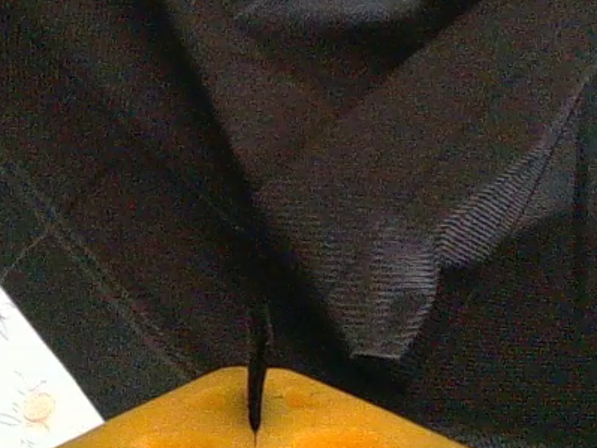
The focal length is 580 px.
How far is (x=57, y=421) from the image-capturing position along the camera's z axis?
9.40 inches

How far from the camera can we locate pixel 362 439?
73mm

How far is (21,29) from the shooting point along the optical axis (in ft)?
0.475

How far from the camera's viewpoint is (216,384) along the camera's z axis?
85 millimetres

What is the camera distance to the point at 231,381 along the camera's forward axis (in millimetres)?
86

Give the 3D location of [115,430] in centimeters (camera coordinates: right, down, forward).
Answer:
(-2.3, 2.5, 7.1)

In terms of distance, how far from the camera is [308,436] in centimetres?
7.3

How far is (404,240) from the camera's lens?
0.132m

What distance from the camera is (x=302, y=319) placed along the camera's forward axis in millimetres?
134

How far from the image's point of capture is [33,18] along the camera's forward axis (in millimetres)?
146
